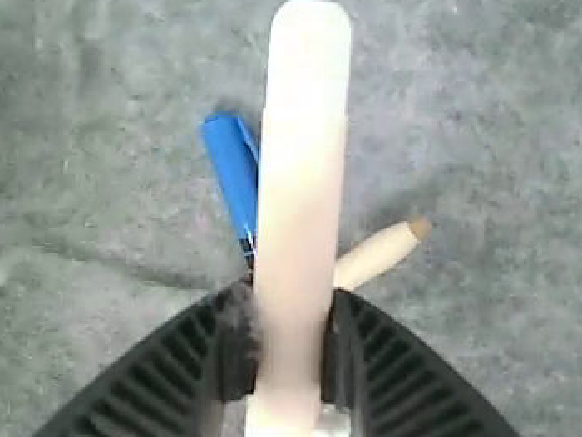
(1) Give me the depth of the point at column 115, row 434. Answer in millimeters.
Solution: It's about 96 mm away.
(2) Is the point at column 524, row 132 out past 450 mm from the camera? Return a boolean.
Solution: False
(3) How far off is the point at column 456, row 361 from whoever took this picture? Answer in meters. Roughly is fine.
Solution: It's roughly 0.25 m from the lens.
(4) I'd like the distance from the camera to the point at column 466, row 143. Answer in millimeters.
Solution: About 234 mm from the camera.
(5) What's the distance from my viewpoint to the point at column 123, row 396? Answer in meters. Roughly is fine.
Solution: Looks like 0.10 m.
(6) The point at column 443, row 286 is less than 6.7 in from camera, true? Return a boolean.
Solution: False
